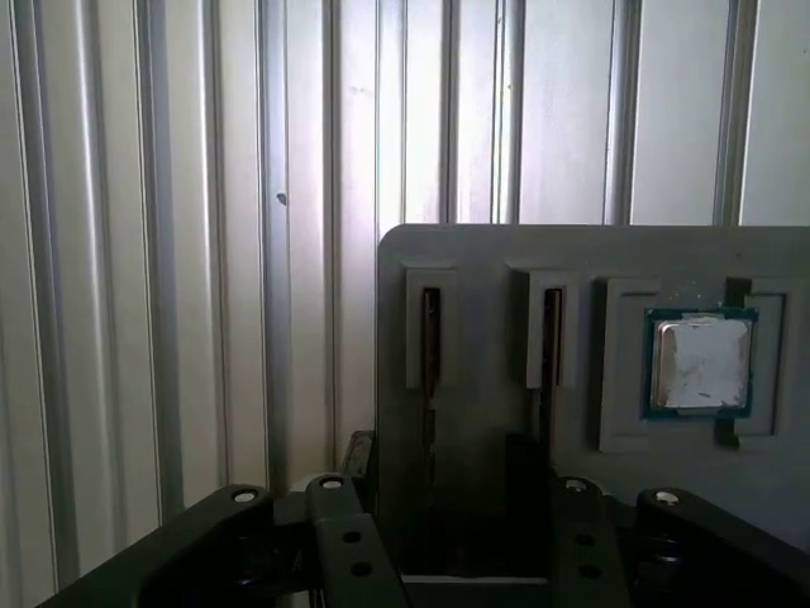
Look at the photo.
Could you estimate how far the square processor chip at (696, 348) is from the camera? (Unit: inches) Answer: ~6.3 inches
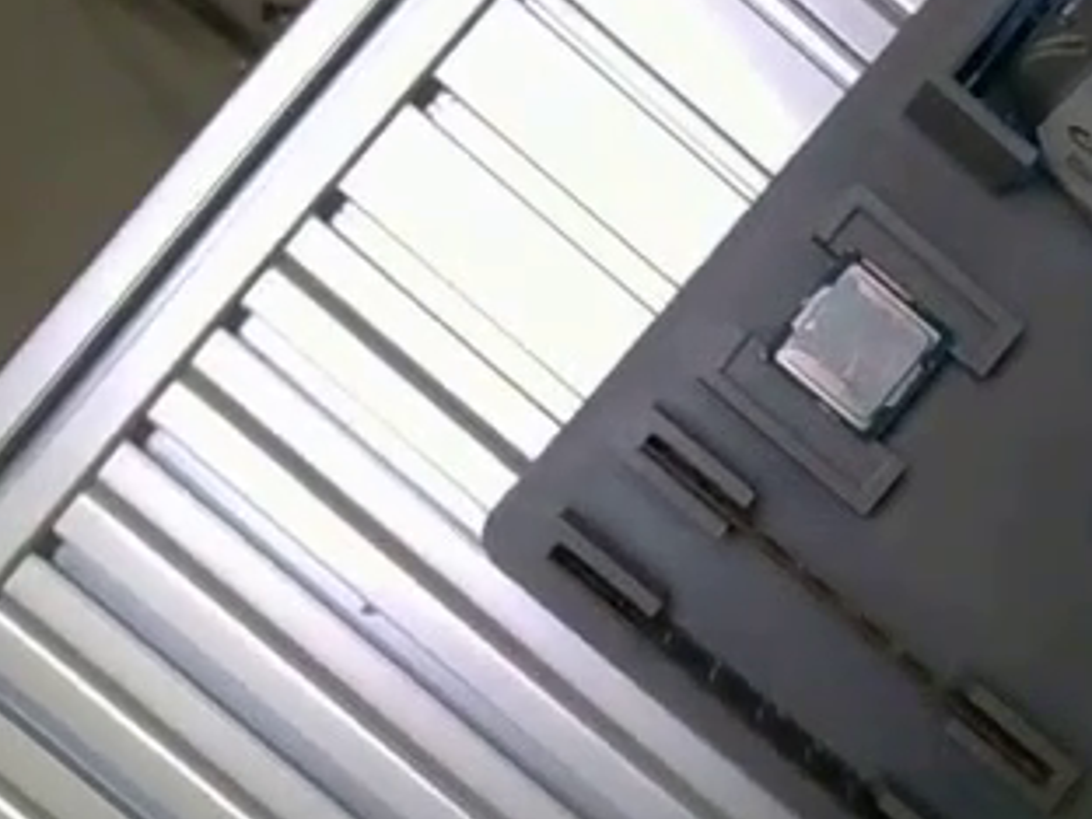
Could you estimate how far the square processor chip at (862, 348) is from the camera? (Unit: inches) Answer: ~14.0 inches
